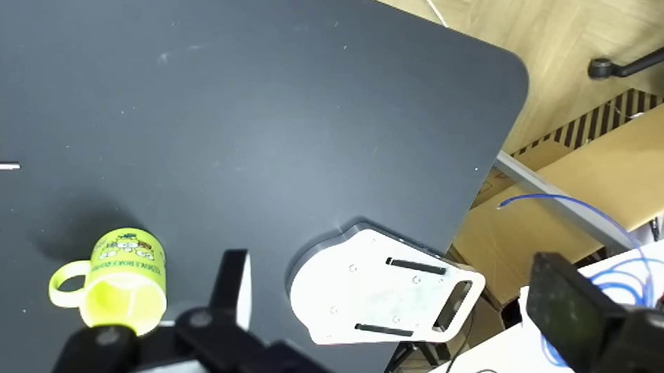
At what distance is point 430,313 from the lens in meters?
0.765

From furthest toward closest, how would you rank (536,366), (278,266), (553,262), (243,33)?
(536,366) > (278,266) > (243,33) > (553,262)

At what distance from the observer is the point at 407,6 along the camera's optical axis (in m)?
1.392

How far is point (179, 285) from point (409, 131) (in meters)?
0.348

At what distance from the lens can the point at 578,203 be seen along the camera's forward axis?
44.35 inches

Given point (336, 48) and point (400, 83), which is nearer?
point (336, 48)

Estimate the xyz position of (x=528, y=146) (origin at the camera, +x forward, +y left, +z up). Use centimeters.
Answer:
(169.4, -61.4, 12.5)

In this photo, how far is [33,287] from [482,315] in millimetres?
1044

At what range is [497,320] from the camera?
4.147ft

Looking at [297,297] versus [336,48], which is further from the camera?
[297,297]

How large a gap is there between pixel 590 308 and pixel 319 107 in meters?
0.488

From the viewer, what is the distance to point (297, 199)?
0.642 metres

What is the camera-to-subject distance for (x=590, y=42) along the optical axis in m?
1.594

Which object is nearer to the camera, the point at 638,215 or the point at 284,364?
the point at 284,364

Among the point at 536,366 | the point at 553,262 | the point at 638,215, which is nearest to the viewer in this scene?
the point at 553,262

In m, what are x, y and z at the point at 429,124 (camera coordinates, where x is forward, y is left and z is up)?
(0.648, -0.117, 0.075)

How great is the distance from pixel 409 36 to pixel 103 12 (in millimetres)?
321

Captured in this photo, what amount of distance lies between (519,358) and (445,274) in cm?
30.7

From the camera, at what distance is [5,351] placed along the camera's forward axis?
619 millimetres

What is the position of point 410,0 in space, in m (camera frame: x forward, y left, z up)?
(1.389, -0.201, 0.482)

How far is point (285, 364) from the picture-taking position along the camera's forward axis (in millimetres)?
91

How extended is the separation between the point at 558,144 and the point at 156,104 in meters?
1.395

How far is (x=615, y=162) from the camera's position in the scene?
1.359 meters
